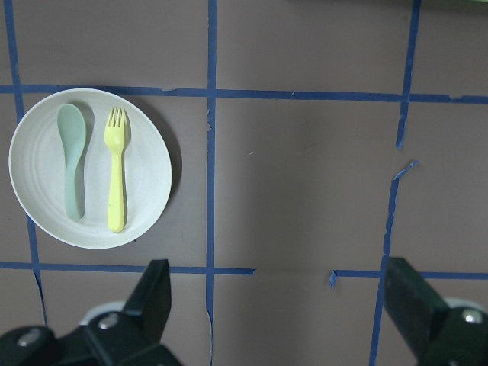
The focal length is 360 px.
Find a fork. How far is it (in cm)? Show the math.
Position in the image: (116, 121)
Opposite edges: (113, 231), (115, 107)
Apparent size = sqrt((115 - 113)**2 + (231 - 107)**2) = 124 px
Actual size ~ 15.5 cm
Depth = focal length * actual size / apparent size = 360 * 15.5 / 124 = 45.0 cm
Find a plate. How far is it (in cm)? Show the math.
Position in the image: (36, 155)
Opposite edges: (9, 168), (170, 168)
Apparent size = 170 - 9 = 161 px
Actual size ~ 19.5 cm
Depth = focal length * actual size / apparent size = 360 * 19.5 / 161 = 43.6 cm
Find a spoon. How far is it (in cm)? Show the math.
Position in the image: (72, 126)
Opposite edges: (69, 104), (80, 218)
Apparent size = sqrt((80 - 69)**2 + (218 - 104)**2) = 115 px
Actual size ~ 14.5 cm
Depth = focal length * actual size / apparent size = 360 * 14.5 / 115 = 45.4 cm
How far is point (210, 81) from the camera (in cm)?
43.3
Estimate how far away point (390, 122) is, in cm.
44.4
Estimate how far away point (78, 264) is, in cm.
49.0
